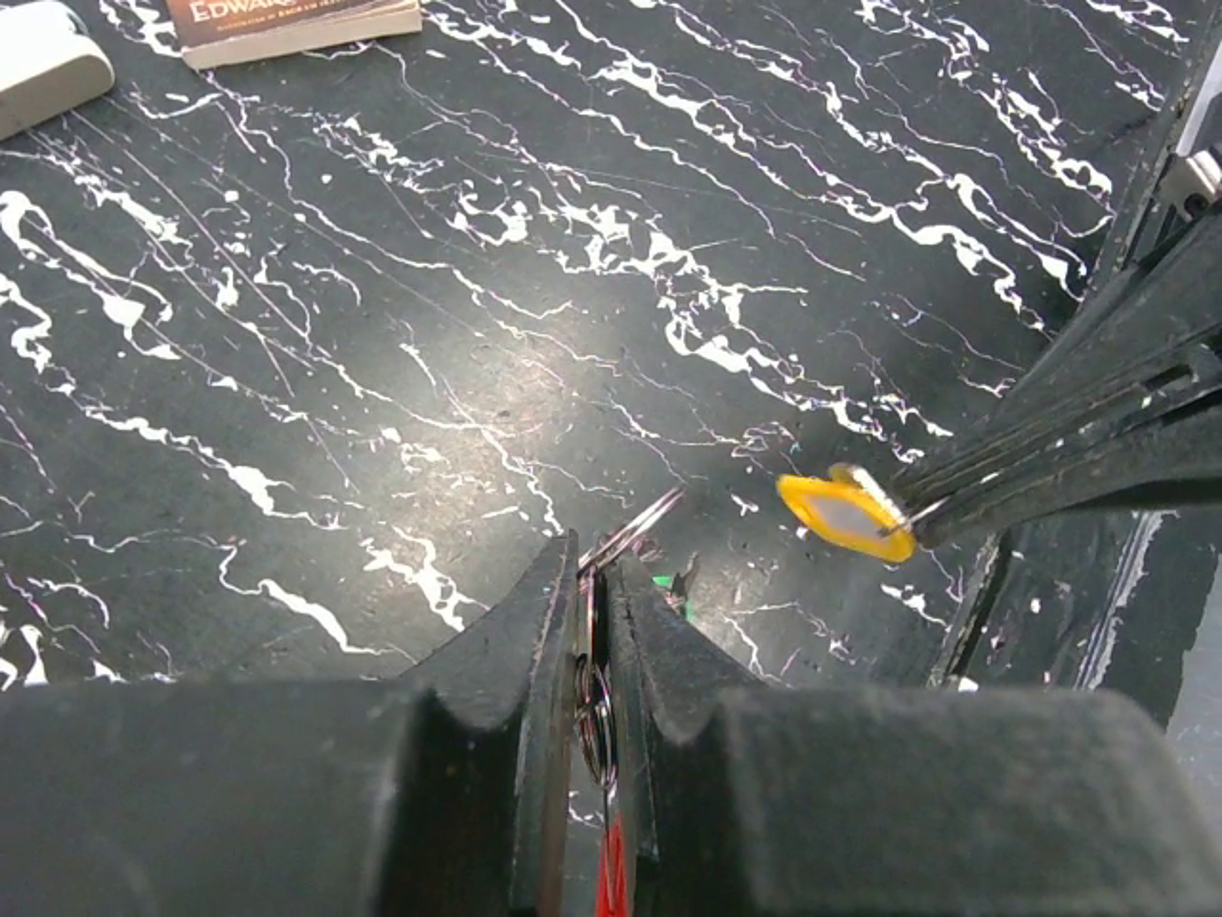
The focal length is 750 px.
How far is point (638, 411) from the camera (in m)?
0.398
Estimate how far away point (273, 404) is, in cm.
36.5
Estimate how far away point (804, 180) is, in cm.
45.1
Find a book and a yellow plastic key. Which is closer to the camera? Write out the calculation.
Book: at (222, 33), depth ≈ 39.1 cm
Yellow plastic key: at (837, 511), depth ≈ 17.0 cm
Depths: 17.0 < 39.1
Answer: yellow plastic key
